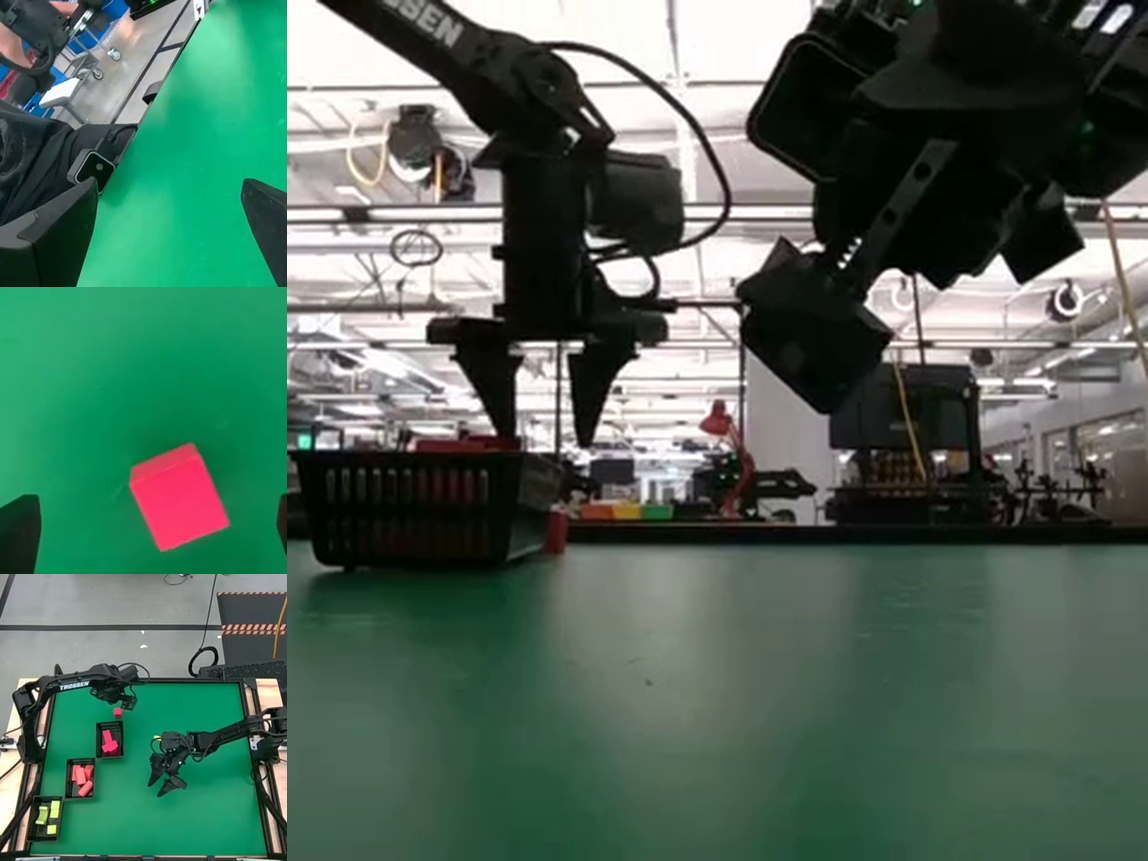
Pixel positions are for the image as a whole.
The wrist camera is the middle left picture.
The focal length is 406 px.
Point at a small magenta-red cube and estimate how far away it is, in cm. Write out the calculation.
Location: (179, 497)
Endpoints: (141, 513), (212, 482)
Span in the image = sqrt((212 - 141)^2 + (513 - 482)^2) = 77 px
Actual span ≈ 3.0 cm
Distance from the camera = focal length * actual span / span in the image = 406 * 3.0 / 77 = 15.8 cm
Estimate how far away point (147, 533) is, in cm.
19.5
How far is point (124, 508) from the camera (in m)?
0.194
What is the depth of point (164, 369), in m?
0.180
